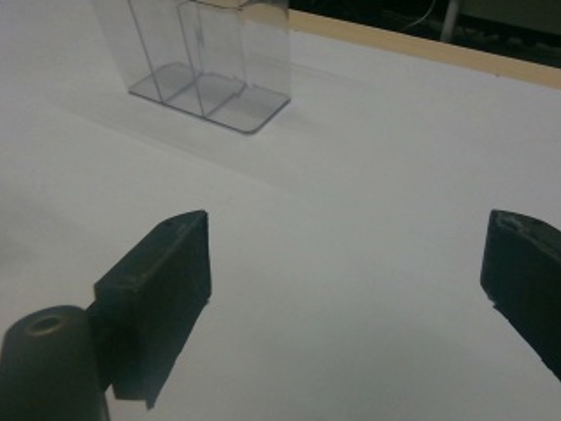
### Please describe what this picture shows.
The picture shows the two dark jaws of a gripper above a white tabletop, with a transparent, divided plastic container standing near the table's far edge.

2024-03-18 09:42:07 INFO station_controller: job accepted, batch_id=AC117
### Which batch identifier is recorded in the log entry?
The recorded batch identifier is AC117.

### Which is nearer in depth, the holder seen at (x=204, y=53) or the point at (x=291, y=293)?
The point at (x=291, y=293)

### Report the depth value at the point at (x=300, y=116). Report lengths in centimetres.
29.2 centimeters

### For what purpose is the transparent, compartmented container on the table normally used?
Holding and organizing small items

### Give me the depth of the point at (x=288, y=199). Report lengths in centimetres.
23.4 centimeters

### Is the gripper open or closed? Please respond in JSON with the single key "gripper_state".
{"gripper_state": "open"}

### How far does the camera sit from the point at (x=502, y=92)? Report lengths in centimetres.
30.3 centimeters

